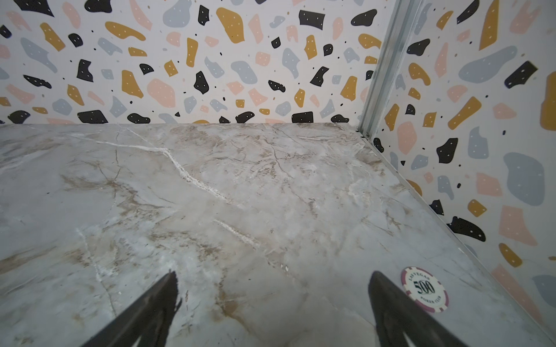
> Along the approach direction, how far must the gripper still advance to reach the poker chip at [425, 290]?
6.1 cm more.
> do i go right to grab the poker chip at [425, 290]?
Yes
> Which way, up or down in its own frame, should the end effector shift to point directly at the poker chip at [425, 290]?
It's down in the gripper's frame.
